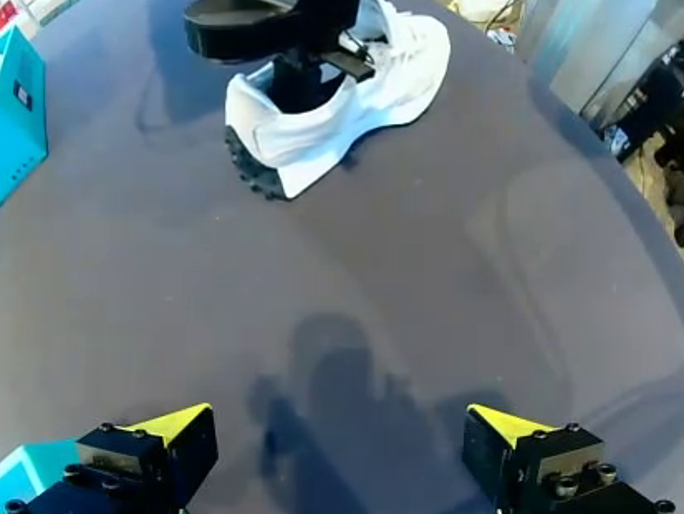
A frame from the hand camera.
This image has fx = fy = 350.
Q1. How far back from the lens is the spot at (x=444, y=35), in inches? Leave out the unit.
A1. 13.2

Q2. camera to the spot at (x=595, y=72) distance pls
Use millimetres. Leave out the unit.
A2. 534

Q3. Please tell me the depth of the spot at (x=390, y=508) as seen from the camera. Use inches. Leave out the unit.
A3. 9.3

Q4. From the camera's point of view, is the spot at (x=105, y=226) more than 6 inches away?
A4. Yes

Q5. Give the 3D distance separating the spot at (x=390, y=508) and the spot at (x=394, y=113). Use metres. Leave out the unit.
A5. 0.369

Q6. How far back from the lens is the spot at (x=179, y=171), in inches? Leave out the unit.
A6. 13.4

